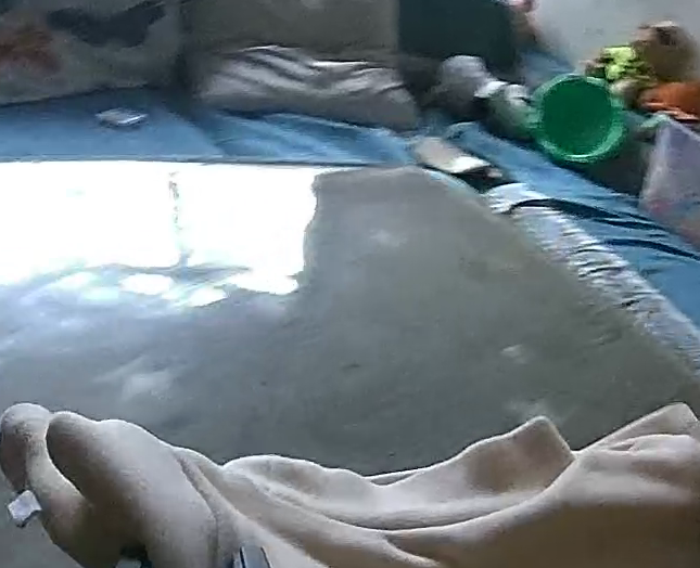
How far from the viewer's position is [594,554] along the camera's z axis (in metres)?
0.212

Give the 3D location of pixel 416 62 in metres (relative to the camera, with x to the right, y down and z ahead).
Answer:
(0.203, -0.631, 2.249)

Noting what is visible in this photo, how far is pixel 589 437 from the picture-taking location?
39.3 cm

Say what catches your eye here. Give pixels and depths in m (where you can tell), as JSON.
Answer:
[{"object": "small white tag", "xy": [23, 507]}, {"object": "cream garment", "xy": [460, 518]}, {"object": "grey quilted table", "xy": [405, 313], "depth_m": 0.442}]

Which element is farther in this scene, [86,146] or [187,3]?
[187,3]

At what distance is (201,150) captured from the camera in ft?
4.882

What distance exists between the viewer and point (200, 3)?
70.54 inches

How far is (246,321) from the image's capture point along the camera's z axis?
1.271 feet

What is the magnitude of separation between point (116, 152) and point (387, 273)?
40.48 inches

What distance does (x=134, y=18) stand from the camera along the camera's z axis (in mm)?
1685

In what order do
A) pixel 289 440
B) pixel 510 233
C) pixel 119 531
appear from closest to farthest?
pixel 119 531 → pixel 289 440 → pixel 510 233

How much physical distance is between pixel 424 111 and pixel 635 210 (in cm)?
63.9

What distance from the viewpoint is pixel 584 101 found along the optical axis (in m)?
2.135

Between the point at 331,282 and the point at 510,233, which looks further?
the point at 510,233

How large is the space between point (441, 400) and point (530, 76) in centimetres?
222.1

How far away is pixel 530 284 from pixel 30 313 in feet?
1.077

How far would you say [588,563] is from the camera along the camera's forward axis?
0.211 m

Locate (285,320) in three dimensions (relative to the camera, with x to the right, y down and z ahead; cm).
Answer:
(-3.2, 1.8, 39.9)
